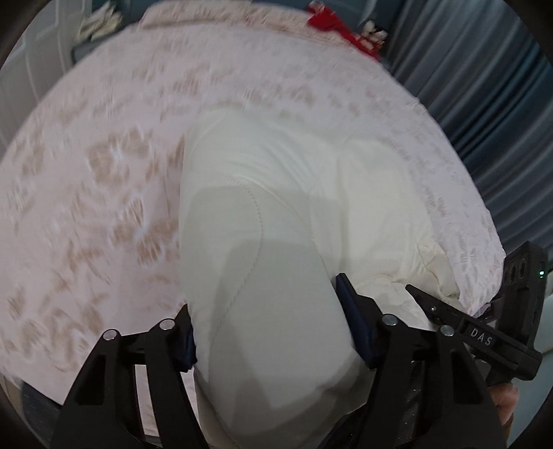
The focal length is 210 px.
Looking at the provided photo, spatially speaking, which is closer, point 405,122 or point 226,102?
point 226,102

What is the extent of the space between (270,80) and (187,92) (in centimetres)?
22.7

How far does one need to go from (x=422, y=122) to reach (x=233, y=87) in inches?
32.02

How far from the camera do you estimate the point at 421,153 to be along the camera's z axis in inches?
21.06

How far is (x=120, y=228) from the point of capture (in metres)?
0.232

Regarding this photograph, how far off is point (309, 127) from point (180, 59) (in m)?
0.491

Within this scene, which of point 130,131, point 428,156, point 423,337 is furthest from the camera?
point 428,156

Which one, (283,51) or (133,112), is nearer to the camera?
(133,112)

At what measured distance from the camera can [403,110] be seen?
678mm

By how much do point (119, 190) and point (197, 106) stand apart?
0.237 metres

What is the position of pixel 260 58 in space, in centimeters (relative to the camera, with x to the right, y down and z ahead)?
(-5.5, -56.3, 56.0)

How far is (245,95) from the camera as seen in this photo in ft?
1.389

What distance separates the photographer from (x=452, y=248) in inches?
14.72

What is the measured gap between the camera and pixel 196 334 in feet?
0.256

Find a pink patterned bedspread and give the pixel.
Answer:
(86, 173)

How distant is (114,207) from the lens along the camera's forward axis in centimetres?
24.2

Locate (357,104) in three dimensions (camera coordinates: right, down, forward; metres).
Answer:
(0.250, -0.374, 0.550)

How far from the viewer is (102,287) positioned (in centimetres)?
19.2
